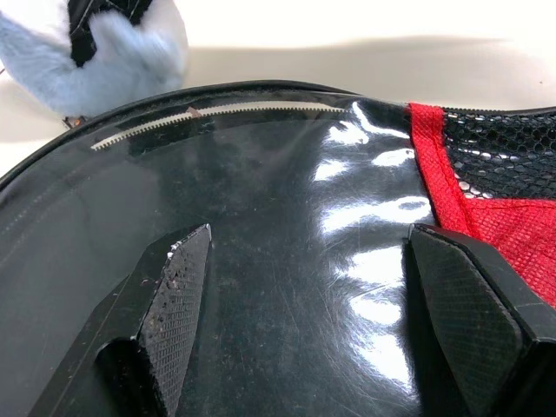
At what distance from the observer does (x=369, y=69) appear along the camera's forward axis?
181 mm

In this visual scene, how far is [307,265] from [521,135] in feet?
0.295

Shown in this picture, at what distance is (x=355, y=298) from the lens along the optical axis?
0.097m

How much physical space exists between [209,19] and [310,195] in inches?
6.54

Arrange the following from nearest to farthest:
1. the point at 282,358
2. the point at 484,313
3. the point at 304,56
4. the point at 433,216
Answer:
1. the point at 484,313
2. the point at 282,358
3. the point at 433,216
4. the point at 304,56

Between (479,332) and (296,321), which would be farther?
(296,321)

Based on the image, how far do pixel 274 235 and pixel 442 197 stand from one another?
0.180ft

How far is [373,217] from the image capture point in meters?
0.111

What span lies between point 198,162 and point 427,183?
81 mm

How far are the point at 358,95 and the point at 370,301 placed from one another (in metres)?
0.080

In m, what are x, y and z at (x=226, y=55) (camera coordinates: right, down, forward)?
(-0.029, -0.087, 0.192)

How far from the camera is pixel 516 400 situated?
0.060m

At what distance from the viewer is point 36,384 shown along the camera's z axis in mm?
87

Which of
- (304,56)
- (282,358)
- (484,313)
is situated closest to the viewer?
(484,313)

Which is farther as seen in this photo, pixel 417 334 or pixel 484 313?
pixel 417 334

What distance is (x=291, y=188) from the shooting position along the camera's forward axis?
0.118 meters

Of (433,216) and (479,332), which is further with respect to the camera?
(433,216)

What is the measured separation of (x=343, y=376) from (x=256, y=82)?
0.370ft

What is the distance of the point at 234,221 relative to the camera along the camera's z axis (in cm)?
11.3

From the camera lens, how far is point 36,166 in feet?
0.389

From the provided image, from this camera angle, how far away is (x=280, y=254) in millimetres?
106

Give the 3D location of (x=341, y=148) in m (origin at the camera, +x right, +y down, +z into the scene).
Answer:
(0.023, -0.023, 0.126)

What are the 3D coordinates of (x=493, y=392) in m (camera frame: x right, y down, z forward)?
(0.040, 0.034, 0.063)
